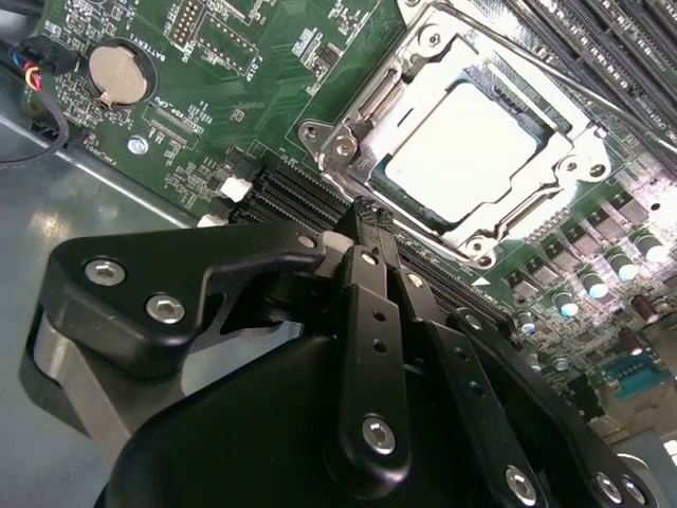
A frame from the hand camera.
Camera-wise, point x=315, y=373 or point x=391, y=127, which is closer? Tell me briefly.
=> Looks like point x=315, y=373.
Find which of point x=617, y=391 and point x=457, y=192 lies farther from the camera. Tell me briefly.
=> Point x=617, y=391, I'd say.
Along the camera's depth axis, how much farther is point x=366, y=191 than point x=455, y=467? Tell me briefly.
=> Approximately 3.8 inches.
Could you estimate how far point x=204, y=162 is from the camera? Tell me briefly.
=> 6.6 inches or so.
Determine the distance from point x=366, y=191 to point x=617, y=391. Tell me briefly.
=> ~6.9 inches
